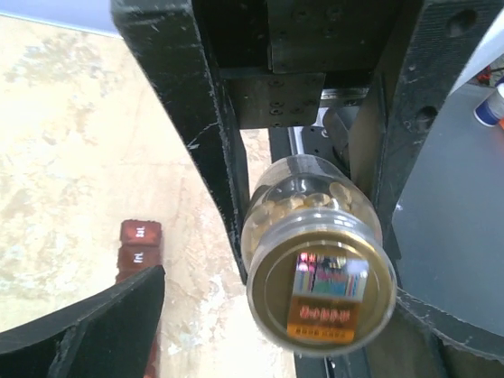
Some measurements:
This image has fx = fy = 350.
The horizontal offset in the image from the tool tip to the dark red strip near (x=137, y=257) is 0.13 m to the left.
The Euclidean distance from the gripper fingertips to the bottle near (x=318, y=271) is 0.06 m.
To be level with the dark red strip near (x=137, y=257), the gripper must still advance 0.12 m.
